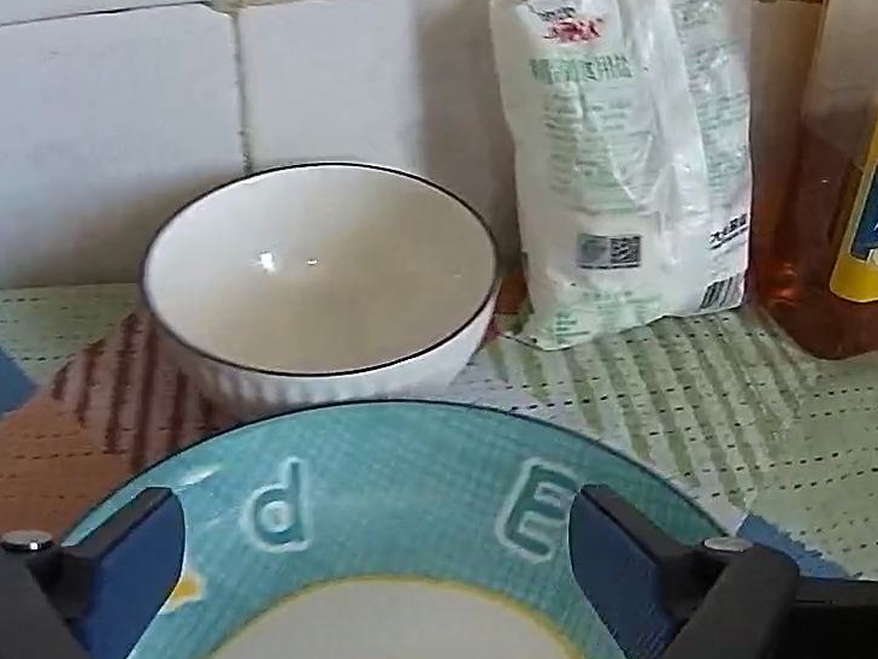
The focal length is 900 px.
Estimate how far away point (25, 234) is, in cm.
37.1
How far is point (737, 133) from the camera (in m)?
0.320
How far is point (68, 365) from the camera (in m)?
0.348
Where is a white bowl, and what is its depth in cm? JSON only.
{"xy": [302, 286], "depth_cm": 34.0}
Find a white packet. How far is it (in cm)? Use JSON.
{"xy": [624, 57], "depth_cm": 30.0}
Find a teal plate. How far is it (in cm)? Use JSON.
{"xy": [376, 590], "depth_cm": 24.4}
